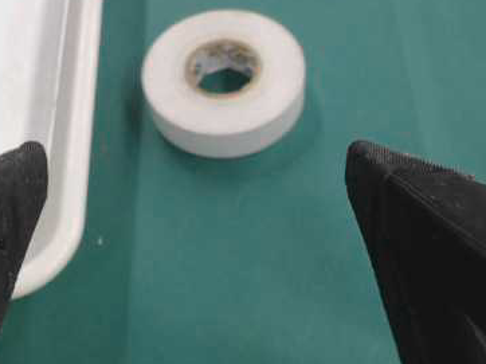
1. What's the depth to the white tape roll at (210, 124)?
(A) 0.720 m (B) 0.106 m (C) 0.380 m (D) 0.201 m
(C) 0.380 m
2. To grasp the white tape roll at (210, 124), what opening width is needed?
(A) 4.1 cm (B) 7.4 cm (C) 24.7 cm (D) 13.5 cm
(B) 7.4 cm
